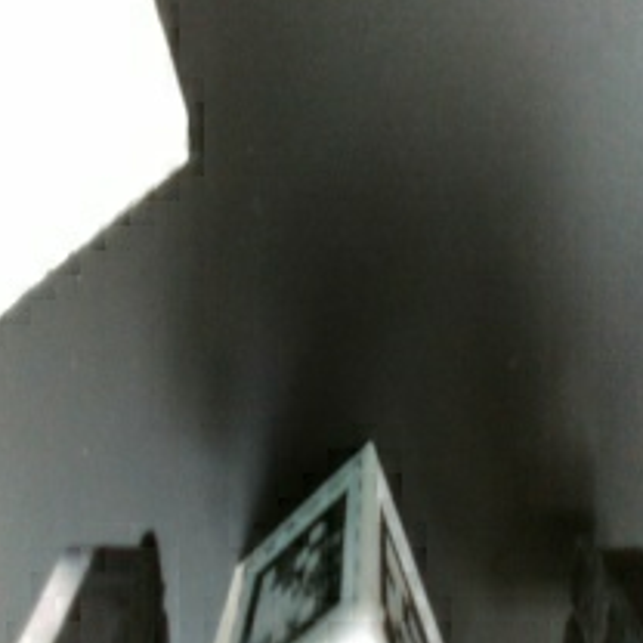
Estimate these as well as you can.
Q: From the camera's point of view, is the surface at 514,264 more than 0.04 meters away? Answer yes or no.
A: yes
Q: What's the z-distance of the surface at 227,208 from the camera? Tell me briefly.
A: Roughly 0.085 meters.
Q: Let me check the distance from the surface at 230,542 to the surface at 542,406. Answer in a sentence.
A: I get 0.059 meters.
